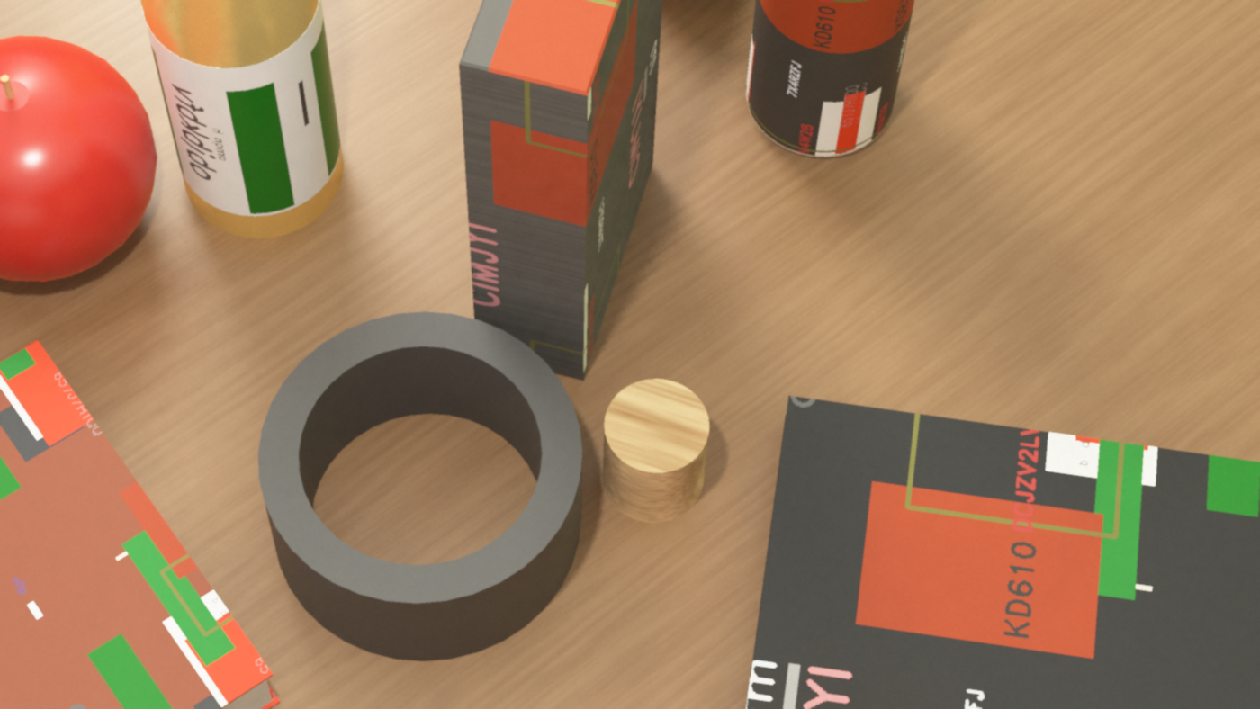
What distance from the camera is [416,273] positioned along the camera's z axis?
35.82 inches

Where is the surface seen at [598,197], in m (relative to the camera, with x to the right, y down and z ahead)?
(-0.010, -0.048, 0.814)

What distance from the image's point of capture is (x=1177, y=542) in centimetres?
85.2

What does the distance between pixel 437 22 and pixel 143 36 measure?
106 mm

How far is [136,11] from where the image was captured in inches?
37.74

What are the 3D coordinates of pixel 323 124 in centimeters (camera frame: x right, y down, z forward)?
(-10.2, -7.7, 88.1)

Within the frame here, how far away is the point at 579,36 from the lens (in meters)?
0.747

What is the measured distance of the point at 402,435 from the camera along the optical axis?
88.0 centimetres

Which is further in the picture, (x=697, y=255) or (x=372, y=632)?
(x=697, y=255)

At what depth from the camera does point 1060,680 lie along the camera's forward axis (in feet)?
2.719

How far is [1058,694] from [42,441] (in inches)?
13.14

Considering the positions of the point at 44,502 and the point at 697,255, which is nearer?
the point at 44,502

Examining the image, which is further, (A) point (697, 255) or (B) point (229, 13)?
(A) point (697, 255)

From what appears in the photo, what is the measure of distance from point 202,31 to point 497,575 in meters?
0.189

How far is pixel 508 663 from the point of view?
84.3 centimetres

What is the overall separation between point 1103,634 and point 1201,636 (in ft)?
0.102

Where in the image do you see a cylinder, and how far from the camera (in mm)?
[654,450], 838 mm

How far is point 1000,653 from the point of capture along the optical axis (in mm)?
832
